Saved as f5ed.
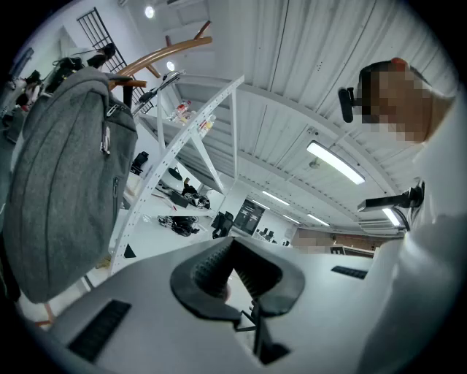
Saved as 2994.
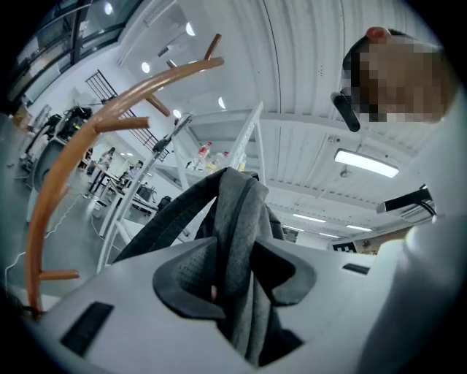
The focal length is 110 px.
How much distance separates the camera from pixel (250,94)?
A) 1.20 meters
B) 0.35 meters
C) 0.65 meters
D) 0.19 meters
A)
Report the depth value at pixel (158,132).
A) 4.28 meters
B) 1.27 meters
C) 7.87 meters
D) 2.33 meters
A)
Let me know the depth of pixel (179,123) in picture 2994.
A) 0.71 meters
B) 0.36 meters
A)
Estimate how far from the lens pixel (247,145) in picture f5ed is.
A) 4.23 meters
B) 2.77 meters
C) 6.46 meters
B)
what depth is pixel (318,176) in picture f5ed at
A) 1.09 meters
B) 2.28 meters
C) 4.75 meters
B)
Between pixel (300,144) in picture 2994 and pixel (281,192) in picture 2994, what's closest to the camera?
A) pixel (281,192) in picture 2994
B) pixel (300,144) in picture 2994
B)
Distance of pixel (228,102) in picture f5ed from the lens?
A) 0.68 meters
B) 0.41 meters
A)
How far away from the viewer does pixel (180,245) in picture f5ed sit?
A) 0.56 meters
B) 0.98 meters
B)
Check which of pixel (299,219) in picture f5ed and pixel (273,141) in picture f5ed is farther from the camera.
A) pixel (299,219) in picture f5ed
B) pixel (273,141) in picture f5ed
A)
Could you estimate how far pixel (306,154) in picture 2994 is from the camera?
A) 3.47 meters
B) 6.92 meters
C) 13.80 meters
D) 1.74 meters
D)
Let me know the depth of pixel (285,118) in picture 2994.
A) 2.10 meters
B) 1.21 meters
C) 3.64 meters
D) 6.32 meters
B)
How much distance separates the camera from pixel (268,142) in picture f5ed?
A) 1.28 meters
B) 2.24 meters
B)
